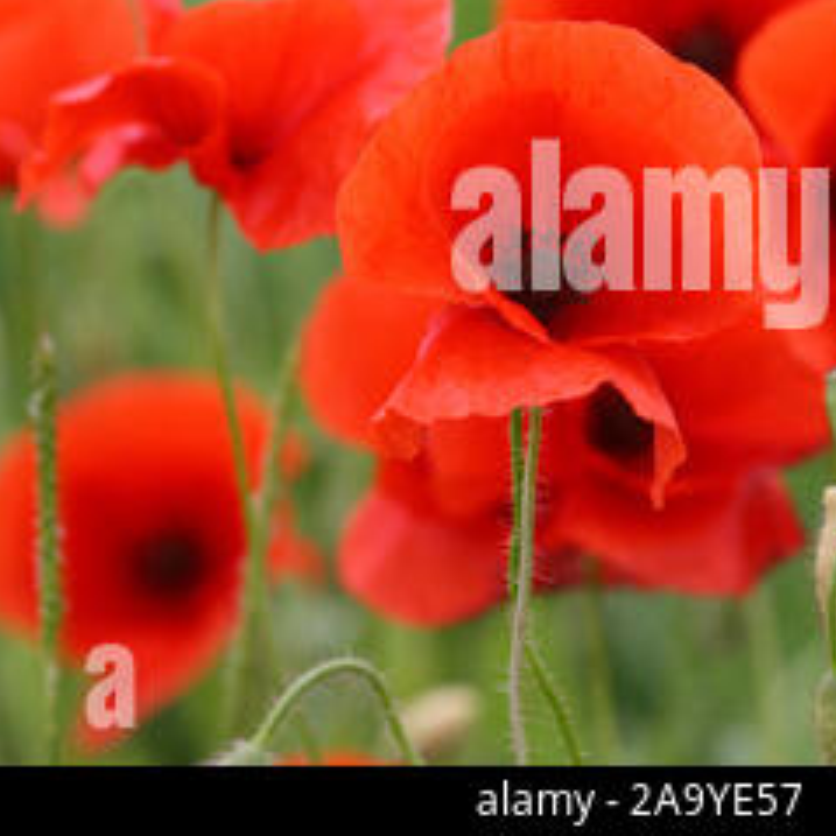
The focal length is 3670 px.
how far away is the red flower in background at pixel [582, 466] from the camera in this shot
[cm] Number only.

53.1

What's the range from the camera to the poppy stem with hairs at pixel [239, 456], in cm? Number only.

51.3

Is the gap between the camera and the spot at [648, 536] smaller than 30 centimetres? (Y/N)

N.

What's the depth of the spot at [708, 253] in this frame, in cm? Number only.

46.5

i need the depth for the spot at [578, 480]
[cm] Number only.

53.2

